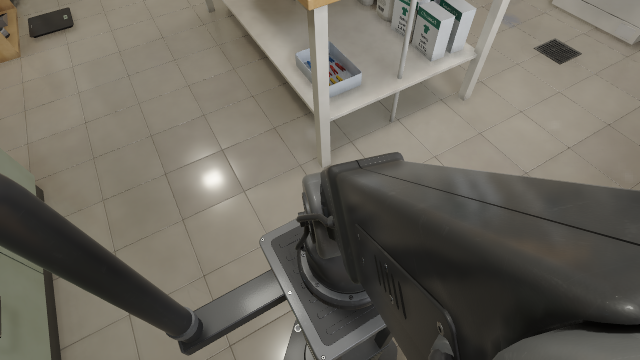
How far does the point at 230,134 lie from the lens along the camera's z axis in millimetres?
1860

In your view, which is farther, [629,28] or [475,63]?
[629,28]

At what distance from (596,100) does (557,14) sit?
0.89 meters

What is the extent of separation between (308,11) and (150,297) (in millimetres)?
1003

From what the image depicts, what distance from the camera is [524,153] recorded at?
1.71 meters

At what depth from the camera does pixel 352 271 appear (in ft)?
0.80

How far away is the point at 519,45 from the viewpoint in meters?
2.22

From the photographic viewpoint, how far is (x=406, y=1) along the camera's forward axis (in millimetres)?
1683

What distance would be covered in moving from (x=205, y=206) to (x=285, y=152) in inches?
18.77

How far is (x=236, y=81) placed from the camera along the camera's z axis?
2.12 metres

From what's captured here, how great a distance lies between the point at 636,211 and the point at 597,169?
2013 millimetres

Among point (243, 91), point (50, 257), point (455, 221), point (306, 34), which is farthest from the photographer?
point (243, 91)

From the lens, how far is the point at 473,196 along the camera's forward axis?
0.11 meters

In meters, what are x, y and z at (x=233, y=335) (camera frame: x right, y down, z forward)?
(-0.321, 0.578, 1.273)

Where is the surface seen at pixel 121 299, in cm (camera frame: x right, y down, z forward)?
(-16.8, 10.1, 29.0)

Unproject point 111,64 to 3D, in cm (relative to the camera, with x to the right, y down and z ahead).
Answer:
(-137.9, -76.4, 226.5)

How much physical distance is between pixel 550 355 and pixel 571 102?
7.710ft

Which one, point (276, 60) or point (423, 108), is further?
point (423, 108)

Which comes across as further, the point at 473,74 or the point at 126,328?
the point at 473,74

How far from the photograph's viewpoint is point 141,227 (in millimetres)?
1550

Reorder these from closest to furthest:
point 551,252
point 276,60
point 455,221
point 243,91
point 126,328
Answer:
point 551,252, point 455,221, point 126,328, point 276,60, point 243,91

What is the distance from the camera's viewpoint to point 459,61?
1.69m
